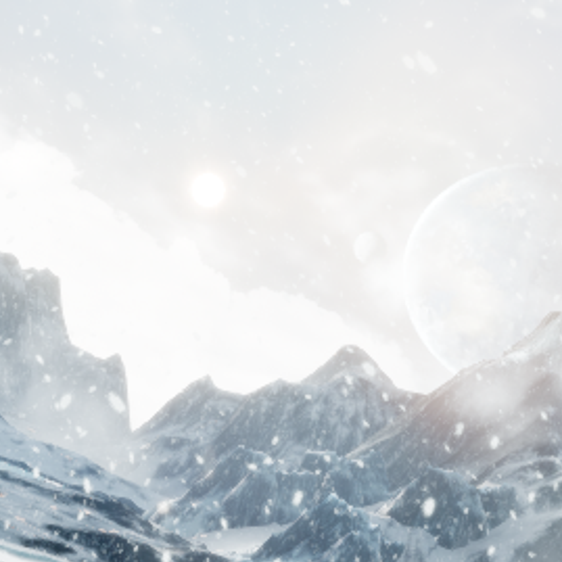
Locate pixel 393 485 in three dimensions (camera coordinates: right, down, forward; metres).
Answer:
(9.83, 16.89, 59.79)

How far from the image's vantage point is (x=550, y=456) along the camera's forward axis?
55009 millimetres

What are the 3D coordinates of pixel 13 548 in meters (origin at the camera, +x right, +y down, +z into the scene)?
(-8.48, 8.31, 23.06)

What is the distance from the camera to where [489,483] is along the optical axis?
51721 mm

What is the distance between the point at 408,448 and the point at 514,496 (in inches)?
603

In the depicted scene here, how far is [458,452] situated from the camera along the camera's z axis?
60964 millimetres

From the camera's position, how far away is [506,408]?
64097 mm

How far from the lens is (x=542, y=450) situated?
183 feet

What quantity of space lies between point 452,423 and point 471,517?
19.1 m

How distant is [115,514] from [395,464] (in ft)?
96.8

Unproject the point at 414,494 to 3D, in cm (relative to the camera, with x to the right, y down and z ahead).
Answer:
(903, 1369, 4653)

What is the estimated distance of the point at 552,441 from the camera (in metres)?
56.5

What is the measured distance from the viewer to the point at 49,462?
7056 cm

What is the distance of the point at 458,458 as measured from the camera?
60.2 m

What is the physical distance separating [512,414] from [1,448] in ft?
161

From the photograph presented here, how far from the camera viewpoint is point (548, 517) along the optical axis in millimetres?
46648
